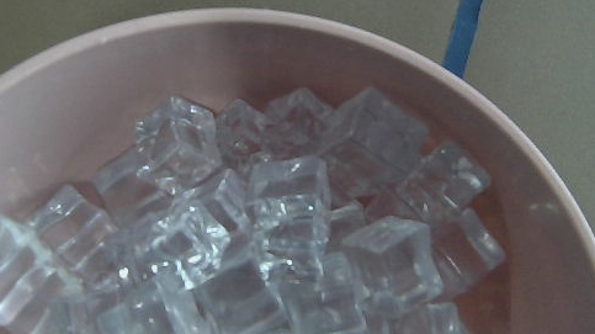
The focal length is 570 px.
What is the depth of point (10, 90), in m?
0.138
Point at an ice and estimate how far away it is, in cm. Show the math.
Location: (387, 253)
Endpoints: (379, 221), (413, 306)
Apparent size = sqrt((413 - 379)^2 + (306 - 221)^2) = 92 px
Actual size: about 2.9 cm
Depth = focal length * actual size / apparent size = 570 * 2.9 / 92 = 18.0 cm
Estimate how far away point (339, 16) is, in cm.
24.0
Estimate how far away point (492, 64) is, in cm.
24.3
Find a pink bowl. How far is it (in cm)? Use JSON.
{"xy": [37, 131], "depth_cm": 16.1}
